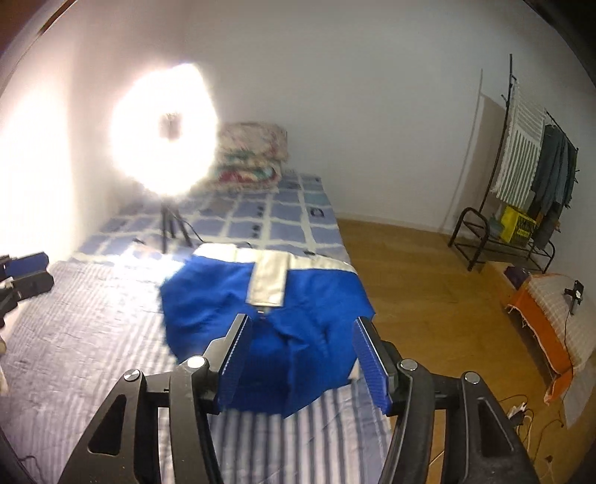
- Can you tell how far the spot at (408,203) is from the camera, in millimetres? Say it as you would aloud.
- One thousand six hundred fifty-four millimetres
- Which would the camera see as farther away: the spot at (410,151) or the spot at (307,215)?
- The spot at (410,151)
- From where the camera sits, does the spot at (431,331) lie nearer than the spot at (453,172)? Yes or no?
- Yes
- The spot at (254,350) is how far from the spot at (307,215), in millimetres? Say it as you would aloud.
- Seven hundred ten millimetres
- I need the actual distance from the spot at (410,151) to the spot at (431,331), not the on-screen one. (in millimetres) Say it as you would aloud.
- One thousand two hundred sixty-five millimetres
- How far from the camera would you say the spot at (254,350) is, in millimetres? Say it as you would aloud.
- Two hundred ninety-four millimetres
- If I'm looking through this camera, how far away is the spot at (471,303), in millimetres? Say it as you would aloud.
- One thousand twenty-eight millimetres
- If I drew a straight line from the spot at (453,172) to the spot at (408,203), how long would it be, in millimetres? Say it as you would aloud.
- Five hundred thirty millimetres
